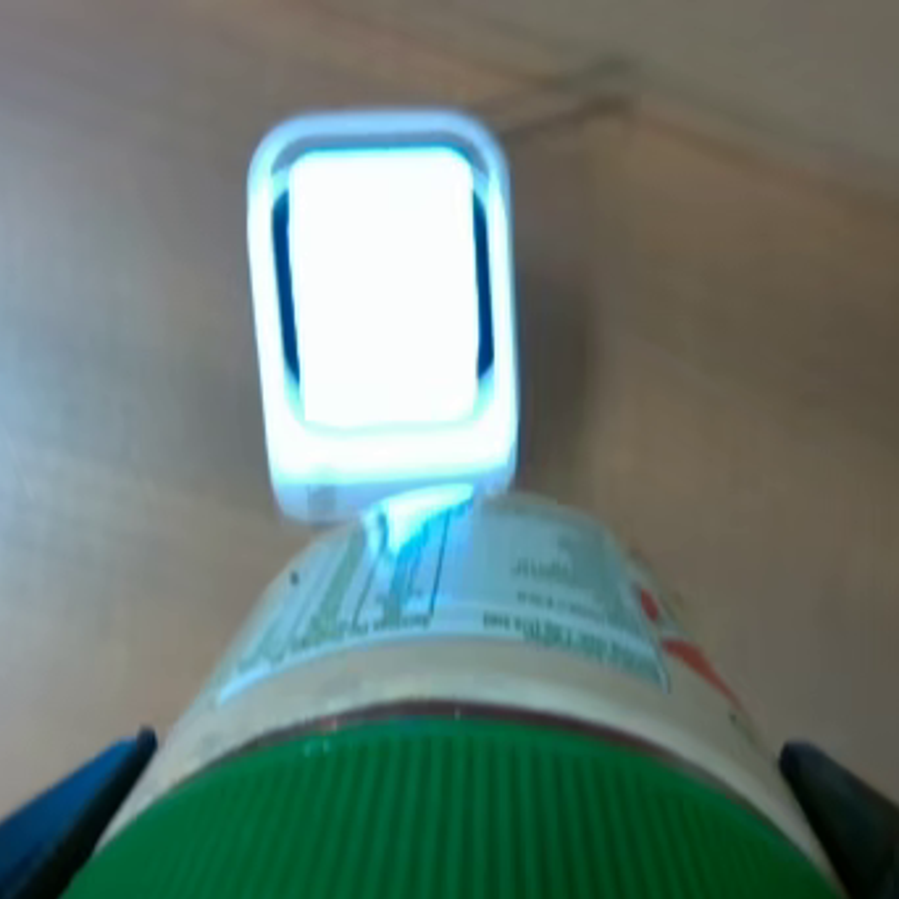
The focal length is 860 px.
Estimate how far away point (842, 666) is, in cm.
36.3
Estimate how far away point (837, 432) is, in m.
0.38
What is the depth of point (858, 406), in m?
0.38
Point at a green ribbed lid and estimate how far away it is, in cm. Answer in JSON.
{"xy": [448, 831], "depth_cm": 5.8}
